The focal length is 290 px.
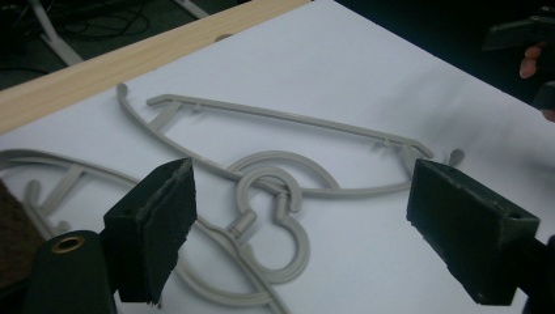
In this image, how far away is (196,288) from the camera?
23.6 centimetres

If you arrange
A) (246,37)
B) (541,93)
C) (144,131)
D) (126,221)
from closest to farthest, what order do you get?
(126,221), (541,93), (144,131), (246,37)

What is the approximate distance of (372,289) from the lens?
0.849ft

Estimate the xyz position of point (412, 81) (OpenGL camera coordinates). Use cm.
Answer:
(21.6, 12.1, -45.2)

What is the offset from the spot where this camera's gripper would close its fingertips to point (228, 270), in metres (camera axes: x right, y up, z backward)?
(-0.053, -0.092, -0.136)

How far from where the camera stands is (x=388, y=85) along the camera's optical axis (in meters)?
0.44

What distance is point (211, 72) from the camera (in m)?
0.40

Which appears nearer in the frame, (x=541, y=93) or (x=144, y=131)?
(x=541, y=93)

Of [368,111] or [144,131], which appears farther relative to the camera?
[368,111]

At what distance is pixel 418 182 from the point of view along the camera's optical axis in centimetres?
9.0

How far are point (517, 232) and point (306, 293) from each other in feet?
0.70

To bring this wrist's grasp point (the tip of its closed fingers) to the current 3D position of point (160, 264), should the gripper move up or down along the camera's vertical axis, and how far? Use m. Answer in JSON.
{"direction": "down", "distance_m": 0.020}

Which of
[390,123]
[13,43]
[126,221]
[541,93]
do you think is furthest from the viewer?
[13,43]

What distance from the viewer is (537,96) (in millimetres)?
235

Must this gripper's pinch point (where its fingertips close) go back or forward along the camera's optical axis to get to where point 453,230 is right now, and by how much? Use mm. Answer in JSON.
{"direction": "back", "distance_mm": 36}

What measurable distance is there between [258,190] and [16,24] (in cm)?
184.8

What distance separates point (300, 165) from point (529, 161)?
1.060 ft

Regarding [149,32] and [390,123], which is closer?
[390,123]

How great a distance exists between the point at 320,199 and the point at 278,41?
288 millimetres

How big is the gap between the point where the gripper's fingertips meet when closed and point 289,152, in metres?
0.21

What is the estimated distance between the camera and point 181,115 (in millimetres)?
345

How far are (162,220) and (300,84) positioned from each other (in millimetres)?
365

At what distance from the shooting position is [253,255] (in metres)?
0.26

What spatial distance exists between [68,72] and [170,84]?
15.0cm

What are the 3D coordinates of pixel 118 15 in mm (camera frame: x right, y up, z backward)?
(-935, 836, -1654)

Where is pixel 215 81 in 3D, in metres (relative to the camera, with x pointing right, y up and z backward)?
(-0.085, 0.103, -0.387)

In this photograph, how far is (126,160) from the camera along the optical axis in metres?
0.30
